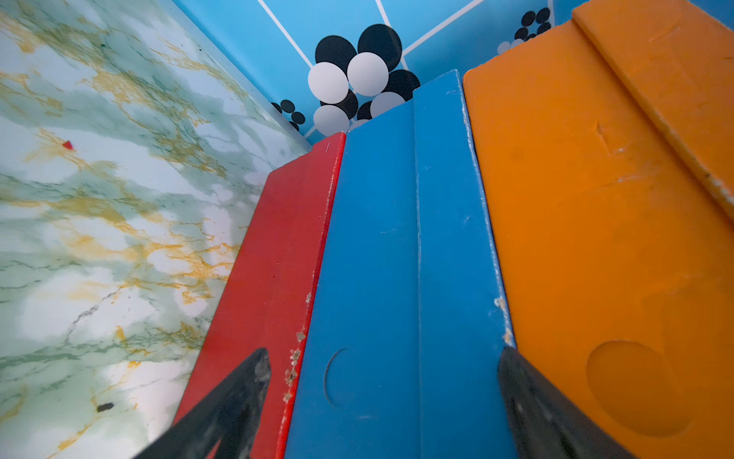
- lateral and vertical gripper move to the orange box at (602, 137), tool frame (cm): right 10.8, up 6.3
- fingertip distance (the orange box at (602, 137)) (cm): 14.1
